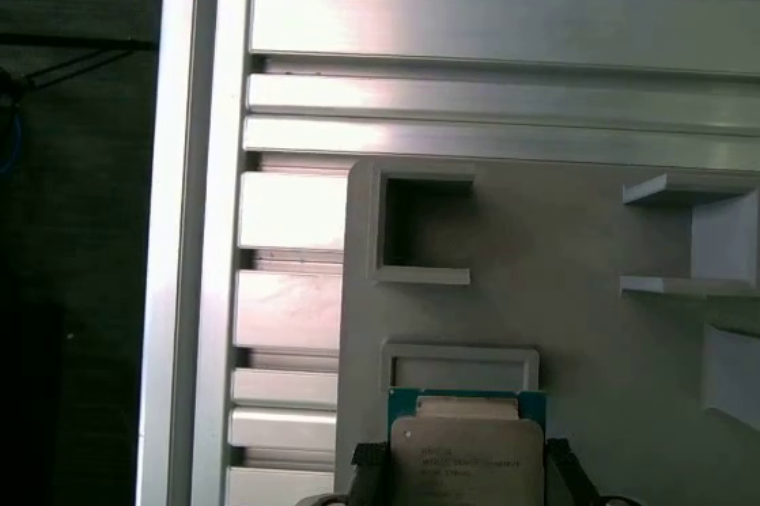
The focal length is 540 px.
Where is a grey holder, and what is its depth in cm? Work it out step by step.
Location: (726, 267)
Edge pixels: (691, 294), (695, 176)
Size in pixels = √((695 - 691)² + (294 - 176)²) = 118 px
Actual size ≈ 3.8 cm
Distance = focal length · actual size / size in pixels = 540 · 3.8 / 118 = 17.4 cm
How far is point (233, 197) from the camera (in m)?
0.219
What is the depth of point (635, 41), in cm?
21.8
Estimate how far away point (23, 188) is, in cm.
108.2
